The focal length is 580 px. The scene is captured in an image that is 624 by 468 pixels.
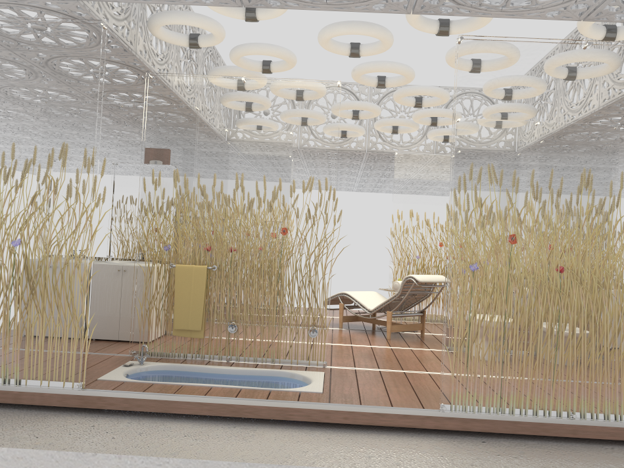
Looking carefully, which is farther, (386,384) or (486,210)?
(386,384)

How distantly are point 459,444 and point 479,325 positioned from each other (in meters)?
0.80

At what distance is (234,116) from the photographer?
534 cm

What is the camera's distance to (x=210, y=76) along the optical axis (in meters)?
5.36

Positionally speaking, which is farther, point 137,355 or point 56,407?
point 137,355

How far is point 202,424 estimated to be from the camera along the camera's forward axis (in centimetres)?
399

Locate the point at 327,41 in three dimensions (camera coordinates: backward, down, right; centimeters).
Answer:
(-544, -180, 14)

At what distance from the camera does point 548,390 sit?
3.95 meters

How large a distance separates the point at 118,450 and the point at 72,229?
1.56m

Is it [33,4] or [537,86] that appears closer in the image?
[537,86]

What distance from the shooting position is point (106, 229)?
21.7 feet

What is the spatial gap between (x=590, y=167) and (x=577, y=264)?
2.19 feet

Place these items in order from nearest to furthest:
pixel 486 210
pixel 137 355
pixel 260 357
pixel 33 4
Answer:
1. pixel 486 210
2. pixel 33 4
3. pixel 137 355
4. pixel 260 357

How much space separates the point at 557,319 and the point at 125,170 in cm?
481

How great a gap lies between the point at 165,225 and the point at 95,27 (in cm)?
185

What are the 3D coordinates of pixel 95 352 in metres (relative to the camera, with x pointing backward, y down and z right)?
(-5.43, 1.10, -2.00)

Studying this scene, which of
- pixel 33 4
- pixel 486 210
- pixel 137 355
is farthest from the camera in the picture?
pixel 137 355

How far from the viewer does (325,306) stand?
5.27 metres

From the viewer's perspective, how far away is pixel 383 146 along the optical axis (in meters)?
10.3

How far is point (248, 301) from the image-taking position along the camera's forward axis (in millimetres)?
5301

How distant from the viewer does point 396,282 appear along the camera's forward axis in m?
7.09

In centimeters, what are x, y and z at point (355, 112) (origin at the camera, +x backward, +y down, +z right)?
(-856, -179, 64)

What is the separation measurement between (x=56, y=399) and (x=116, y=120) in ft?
11.7
